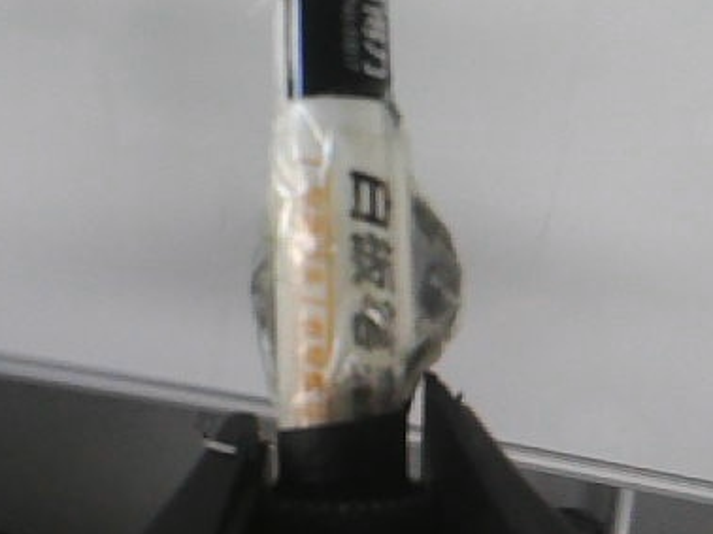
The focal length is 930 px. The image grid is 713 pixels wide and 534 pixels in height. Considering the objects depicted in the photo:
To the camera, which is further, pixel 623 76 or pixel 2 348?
pixel 2 348

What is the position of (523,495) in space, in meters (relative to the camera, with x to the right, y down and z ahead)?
(0.016, 0.022, 0.091)

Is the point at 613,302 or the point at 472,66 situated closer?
the point at 472,66

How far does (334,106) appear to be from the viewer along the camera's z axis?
0.377ft

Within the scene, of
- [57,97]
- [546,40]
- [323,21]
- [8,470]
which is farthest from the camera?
[8,470]

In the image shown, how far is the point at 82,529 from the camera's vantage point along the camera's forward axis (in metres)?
1.07

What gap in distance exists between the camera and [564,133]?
260mm

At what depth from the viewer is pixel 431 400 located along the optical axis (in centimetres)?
11.6

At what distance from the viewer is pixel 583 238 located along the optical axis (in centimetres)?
29.6

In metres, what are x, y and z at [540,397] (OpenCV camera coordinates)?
(0.074, 0.052, 0.377)

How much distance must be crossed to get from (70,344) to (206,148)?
151 millimetres

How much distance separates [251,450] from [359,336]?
20mm

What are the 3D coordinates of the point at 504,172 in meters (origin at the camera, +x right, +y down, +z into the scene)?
(0.044, -0.028, 0.275)

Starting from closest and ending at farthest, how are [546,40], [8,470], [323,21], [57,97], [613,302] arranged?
[323,21]
[546,40]
[57,97]
[613,302]
[8,470]

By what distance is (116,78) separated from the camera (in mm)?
262

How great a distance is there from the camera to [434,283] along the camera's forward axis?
0.414 feet

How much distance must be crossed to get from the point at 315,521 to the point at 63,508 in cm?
104.9

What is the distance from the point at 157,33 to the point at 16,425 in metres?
0.93

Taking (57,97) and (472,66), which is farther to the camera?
(57,97)

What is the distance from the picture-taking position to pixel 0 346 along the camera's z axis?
1.324ft

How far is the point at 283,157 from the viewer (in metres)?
0.12

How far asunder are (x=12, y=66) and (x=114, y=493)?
2.915 feet

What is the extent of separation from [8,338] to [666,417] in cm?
27.4
